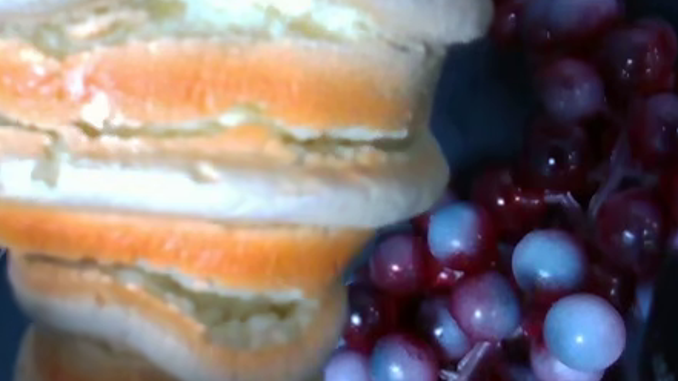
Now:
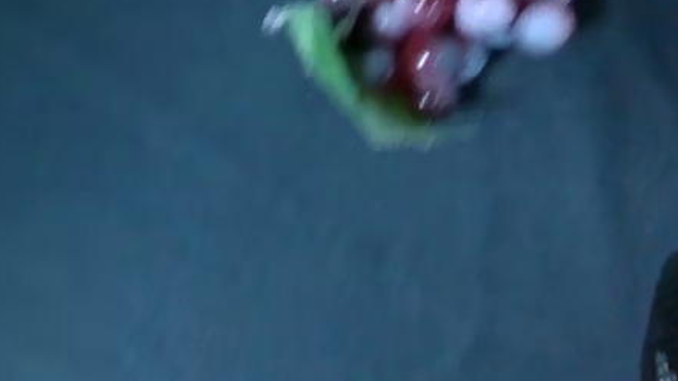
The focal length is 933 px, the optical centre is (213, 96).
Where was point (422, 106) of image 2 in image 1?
out of view
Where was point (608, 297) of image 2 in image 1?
out of view
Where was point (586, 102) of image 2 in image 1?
out of view
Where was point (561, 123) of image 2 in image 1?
out of view
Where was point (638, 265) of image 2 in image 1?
out of view
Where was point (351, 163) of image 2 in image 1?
out of view
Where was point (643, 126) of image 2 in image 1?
out of view
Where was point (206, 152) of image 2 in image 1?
out of view
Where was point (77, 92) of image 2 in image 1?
out of view
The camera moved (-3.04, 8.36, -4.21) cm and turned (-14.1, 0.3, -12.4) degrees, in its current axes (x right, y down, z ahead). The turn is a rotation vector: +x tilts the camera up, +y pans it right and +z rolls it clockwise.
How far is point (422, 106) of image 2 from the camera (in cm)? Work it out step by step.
Match in image 1: out of view, so can't triangulate
Depth by eye ≈ 31.9 cm
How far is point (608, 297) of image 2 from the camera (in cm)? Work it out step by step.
Match in image 1: out of view, so can't triangulate
Depth by eye ≈ 32.4 cm
